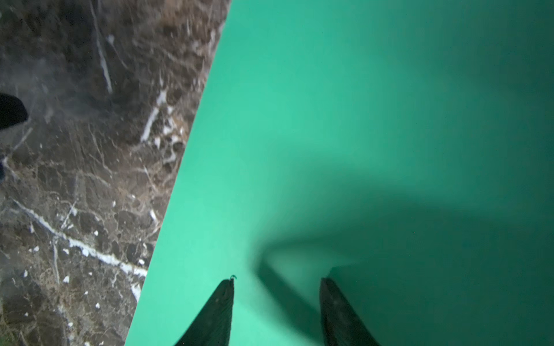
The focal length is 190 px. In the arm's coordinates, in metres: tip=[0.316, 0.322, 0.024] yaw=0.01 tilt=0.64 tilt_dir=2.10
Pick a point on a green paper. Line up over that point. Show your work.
Green paper: at (366, 167)
Spot straight below the gripper: (279, 282)
Error right in the image ≈ 0.044 m
Error up in the image ≈ 0.055 m
Image right, in the arm's axes = (cos(yaw), sin(yaw)) = (cos(0.01), sin(0.01)) = (1.000, 0.010)
Image up, in the arm's axes = (-sin(yaw), cos(yaw)) = (-0.010, 1.000)
Move = error right × image right + error up × image up = 0.044 × (1.000, 0.010) + 0.055 × (-0.010, 1.000) = (0.043, 0.055) m
Goal = tip + move = (0.316, 0.322) + (0.043, 0.055) = (0.359, 0.377) m
Distance to move = √(0.043² + 0.055²) = 0.070 m
Lined up to begin with (within 0.02 m)? 0.070 ≥ 0.02, so no
